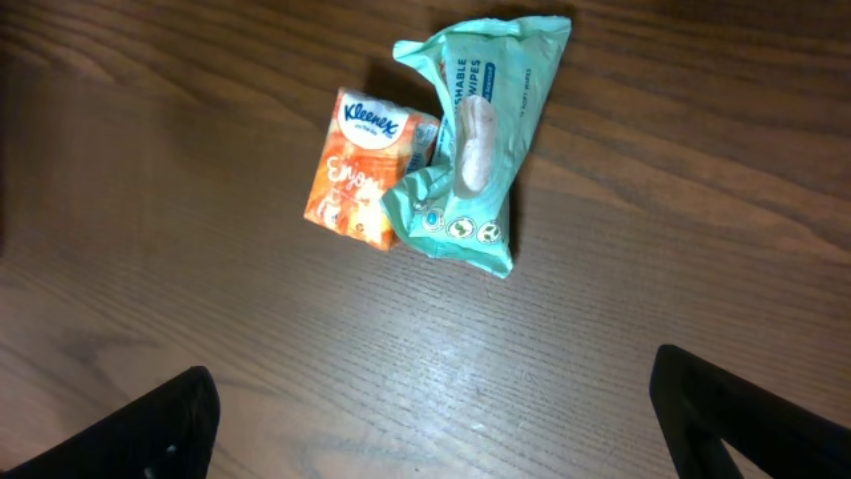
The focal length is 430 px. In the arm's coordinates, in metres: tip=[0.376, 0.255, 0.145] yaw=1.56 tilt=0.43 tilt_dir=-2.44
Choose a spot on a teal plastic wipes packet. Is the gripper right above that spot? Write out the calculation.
Teal plastic wipes packet: at (488, 60)
Going straight down, the gripper lands at: (498, 278)
Error right in the picture ≈ -0.003 m
Error up in the picture ≈ 0.103 m
Picture right, in the arm's axes = (cos(yaw), sin(yaw)) = (cos(1.56), sin(1.56)) = (0.011, 1.000)
Picture up, in the arm's axes = (-sin(yaw), cos(yaw)) = (-1.000, 0.011)
Move = error right * picture right + error up * picture up = -0.003 * (0.011, 1.000) + 0.103 * (-1.000, 0.011) = (-0.103, -0.002) m
New position = tip + move = (0.376, 0.255) + (-0.103, -0.002) = (0.273, 0.253) m
Distance to move = sqrt((-0.103)^2 + (-0.002)^2) = 0.103 m
Lined up (within 0.02 m)? 0.103 >= 0.02, so no
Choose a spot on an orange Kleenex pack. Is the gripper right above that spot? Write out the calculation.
Orange Kleenex pack: at (379, 141)
Going straight down, the gripper lands at: (498, 278)
Error right in the picture ≈ -0.056 m
Error up in the picture ≈ 0.069 m
Picture right, in the arm's axes = (cos(yaw), sin(yaw)) = (cos(1.56), sin(1.56)) = (0.011, 1.000)
Picture up, in the arm's axes = (-sin(yaw), cos(yaw)) = (-1.000, 0.011)
Move = error right * picture right + error up * picture up = -0.056 * (0.011, 1.000) + 0.069 * (-1.000, 0.011) = (-0.070, -0.055) m
New position = tip + move = (0.376, 0.255) + (-0.070, -0.055) = (0.306, 0.200) m
Distance to move = sqrt((-0.070)^2 + (-0.055)^2) = 0.089 m
Lined up (within 0.02 m)? 0.089 >= 0.02, so no
